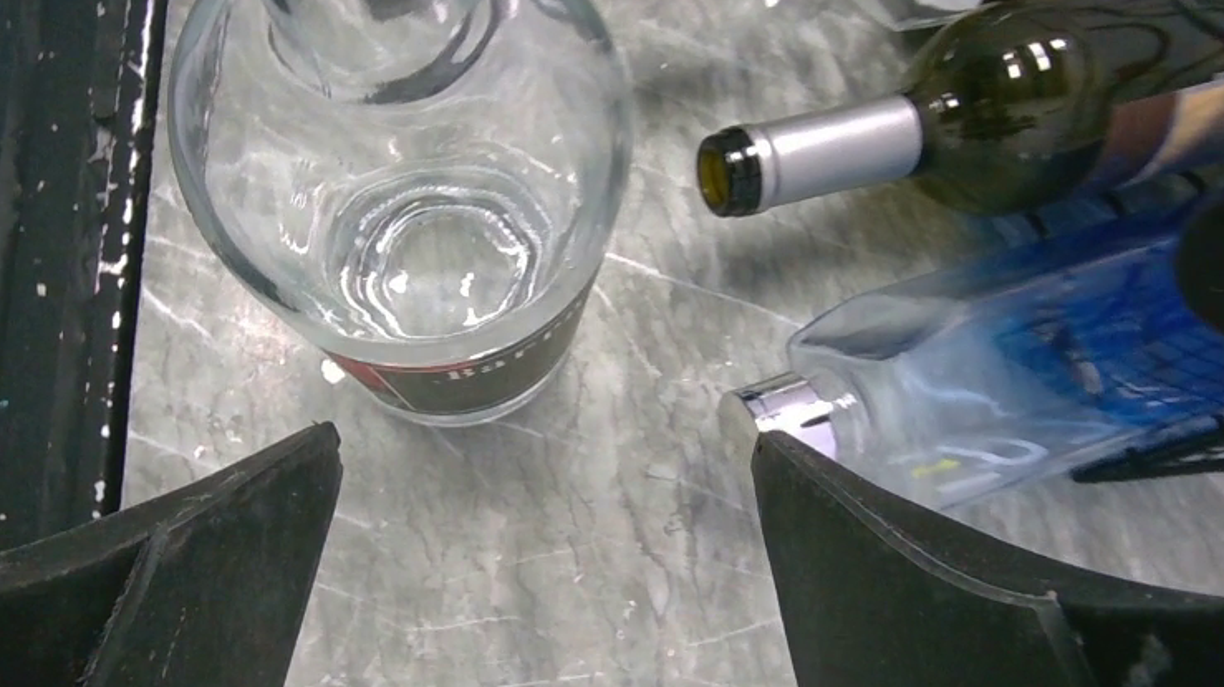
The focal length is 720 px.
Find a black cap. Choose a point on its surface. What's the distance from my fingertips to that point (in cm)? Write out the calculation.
Where the fingertips would meet: at (541, 449), depth ≈ 14.9 cm
Black cap: at (1216, 254), depth ≈ 12.7 cm
Ahead = object depth − fingertip depth = 12.7 − 14.9 = -2.2 cm
Right of the fingertips ≈ 12.2 cm
Down from the fingertips ≈ -3.8 cm
Total distance = √(ahead² + right² + down²) = √((-2.2)² + 12.2² + (-3.8)²) = 13.0 cm
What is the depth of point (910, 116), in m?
0.23
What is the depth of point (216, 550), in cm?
10.0
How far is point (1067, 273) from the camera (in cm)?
20.8
